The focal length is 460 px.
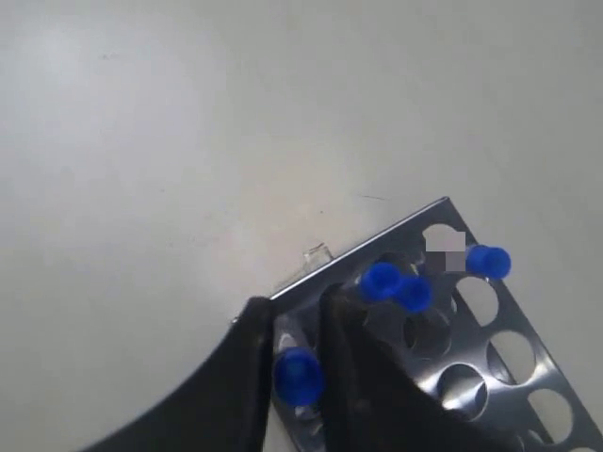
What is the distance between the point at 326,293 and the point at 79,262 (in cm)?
14.9

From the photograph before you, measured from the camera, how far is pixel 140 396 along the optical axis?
0.243 m

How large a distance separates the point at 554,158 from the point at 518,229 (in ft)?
0.207

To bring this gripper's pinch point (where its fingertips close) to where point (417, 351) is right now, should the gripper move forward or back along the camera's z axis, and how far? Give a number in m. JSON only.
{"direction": "forward", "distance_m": 0.069}

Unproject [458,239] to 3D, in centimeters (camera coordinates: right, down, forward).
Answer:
(6.9, 1.4, 20.3)

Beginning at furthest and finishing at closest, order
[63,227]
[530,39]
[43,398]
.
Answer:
[530,39]
[63,227]
[43,398]

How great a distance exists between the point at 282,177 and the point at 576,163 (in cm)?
21.1

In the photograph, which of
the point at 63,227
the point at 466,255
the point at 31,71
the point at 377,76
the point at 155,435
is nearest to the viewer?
the point at 155,435

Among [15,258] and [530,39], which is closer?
[15,258]

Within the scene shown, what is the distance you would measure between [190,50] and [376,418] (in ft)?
0.932

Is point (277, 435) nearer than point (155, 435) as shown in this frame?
No

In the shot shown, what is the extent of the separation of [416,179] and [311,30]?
0.127 metres

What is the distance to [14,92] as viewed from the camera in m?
0.277

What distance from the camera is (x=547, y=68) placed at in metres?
0.352

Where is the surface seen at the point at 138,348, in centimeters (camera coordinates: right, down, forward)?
(-8.6, 7.6, 24.9)

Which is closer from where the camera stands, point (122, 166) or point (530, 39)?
point (122, 166)

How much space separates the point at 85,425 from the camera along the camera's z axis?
23.5 centimetres

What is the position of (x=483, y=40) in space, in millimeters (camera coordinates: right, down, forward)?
(137, -124, 349)

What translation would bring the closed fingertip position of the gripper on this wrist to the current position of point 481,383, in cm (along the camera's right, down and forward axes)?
(7.4, 4.0, 6.9)

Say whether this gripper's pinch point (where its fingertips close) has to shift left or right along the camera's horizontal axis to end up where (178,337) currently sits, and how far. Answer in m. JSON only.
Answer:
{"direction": "left", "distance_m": 0.066}

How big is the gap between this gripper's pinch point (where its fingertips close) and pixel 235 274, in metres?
0.153

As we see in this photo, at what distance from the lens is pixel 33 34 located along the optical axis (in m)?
0.289

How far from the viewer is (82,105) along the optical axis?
0.281 metres

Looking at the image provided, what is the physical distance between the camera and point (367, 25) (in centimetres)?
33.4

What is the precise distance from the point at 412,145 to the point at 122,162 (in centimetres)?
18.5

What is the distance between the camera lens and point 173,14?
0.310 metres

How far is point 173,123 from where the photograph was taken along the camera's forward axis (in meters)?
0.288
